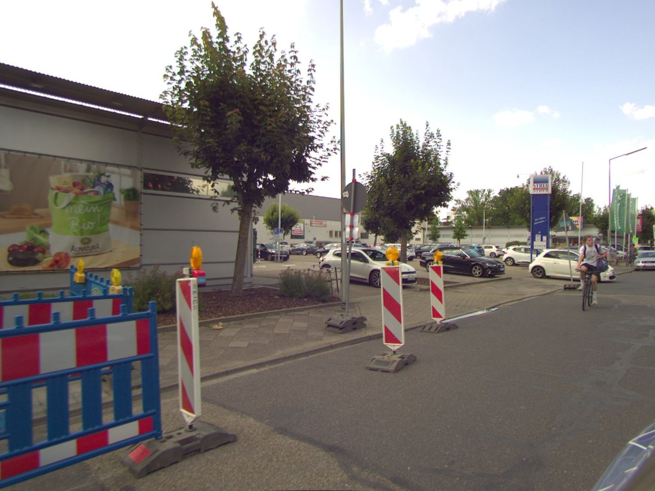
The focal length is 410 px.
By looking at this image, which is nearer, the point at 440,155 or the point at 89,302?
the point at 89,302

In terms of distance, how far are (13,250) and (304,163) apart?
7.33 metres

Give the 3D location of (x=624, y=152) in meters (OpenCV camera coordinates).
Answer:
(23.41, -7.04, 32.65)

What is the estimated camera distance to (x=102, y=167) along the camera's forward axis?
422 inches

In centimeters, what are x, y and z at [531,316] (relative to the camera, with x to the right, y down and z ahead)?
(454, 153, 919)

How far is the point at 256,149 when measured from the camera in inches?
348

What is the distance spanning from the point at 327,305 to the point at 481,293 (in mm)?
5913

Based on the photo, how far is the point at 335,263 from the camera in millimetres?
16333

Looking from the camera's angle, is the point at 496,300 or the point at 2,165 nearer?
the point at 2,165

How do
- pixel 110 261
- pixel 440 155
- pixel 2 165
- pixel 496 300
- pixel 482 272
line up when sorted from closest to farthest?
1. pixel 2 165
2. pixel 110 261
3. pixel 496 300
4. pixel 440 155
5. pixel 482 272

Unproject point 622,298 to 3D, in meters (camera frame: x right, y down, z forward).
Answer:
(8.71, 1.49, 12.31)

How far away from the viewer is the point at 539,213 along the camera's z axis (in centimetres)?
2691

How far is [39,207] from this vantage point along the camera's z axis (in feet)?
31.9

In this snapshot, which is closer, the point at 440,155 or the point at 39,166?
the point at 39,166

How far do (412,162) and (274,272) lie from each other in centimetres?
857

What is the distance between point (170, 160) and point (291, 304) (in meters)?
6.00

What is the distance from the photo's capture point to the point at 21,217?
373 inches

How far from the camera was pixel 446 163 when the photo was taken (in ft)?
55.8

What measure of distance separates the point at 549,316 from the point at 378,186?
9.66 metres

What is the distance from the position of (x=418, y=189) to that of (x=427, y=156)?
213 centimetres

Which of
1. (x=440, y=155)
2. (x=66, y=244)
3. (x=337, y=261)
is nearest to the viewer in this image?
(x=66, y=244)

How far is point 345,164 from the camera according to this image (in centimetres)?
1001

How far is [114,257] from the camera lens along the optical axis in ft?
36.1
